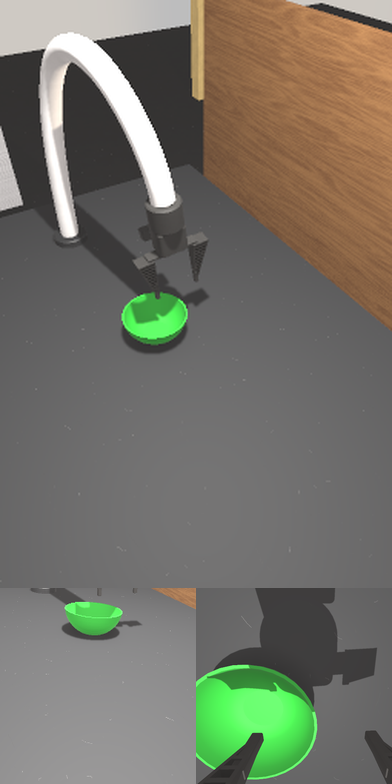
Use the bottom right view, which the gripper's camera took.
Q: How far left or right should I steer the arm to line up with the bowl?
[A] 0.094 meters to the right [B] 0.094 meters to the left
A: B
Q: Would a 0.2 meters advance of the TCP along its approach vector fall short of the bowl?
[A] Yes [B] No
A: B
